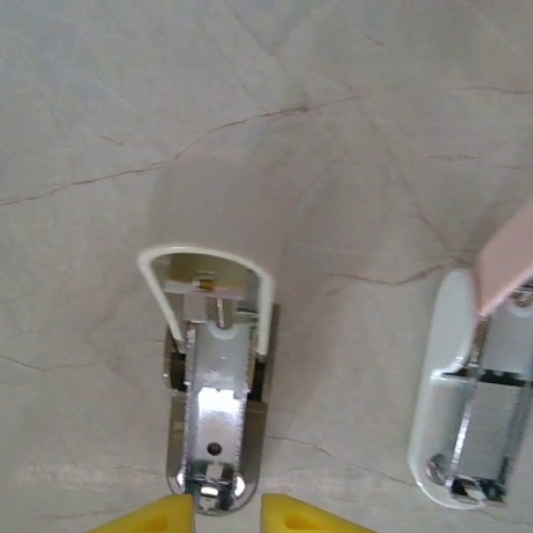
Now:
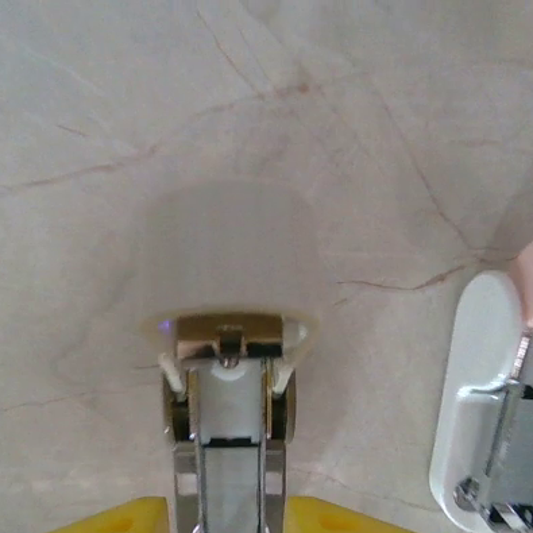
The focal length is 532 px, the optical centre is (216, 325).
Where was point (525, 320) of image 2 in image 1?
[478, 308]
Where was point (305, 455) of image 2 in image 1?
[297, 426]
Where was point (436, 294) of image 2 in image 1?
[417, 289]
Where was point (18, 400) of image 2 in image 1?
[57, 362]
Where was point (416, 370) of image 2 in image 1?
[398, 356]
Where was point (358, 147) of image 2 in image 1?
[350, 159]
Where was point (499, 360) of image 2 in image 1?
[457, 345]
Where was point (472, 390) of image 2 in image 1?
[442, 374]
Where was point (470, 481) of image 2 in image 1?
[439, 456]
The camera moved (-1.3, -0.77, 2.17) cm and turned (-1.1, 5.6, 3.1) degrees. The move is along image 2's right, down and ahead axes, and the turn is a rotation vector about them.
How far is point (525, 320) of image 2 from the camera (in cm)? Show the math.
In image 1: (478, 308)
Lens distortion: small
Without the rotation = (478, 308) rotated by (1.1, -5.6, -3.1) degrees = (415, 286)
Shift in x = 415 - 525 = -110 px
Pixels from centre = 415 - 216 = 199 px
Depth = (focal length * move right - pixels from centre * move ahead) / shift = (532 * (-1.3) - 199 * 2.17) / (-110) = (-691.6 - 431.83) / (-110) = -1123.43 / (-110) = 10.2 cm
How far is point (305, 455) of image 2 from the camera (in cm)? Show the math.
In image 1: (297, 426)
Lens distortion: small
Without the rotation = (297, 426) rotated by (1.1, -5.6, -3.1) degrees = (249, 411)
Shift in x = 249 - 305 = -56 px
Pixels from centre = 249 - 216 = 33 px
Depth = (focal length * move right - pixels from centre * move ahead) / shift = (532 * (-1.3) - 33 * 2.17) / (-56) = (-691.6 - 71.61) / (-56) = -763.21 / (-56) = 13.6 cm
